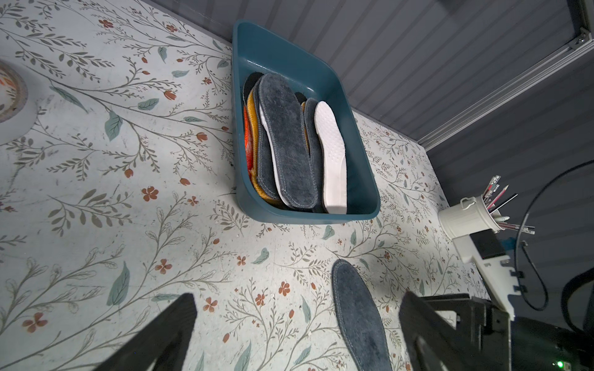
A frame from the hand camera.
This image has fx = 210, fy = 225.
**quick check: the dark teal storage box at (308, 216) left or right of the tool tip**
right

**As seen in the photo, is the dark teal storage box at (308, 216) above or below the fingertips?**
Above.

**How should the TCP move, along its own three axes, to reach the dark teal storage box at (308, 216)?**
Right by 0.5 inches, down by 2.3 inches, forward by 5.7 inches.

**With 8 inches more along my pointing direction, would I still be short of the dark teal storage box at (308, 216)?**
No.

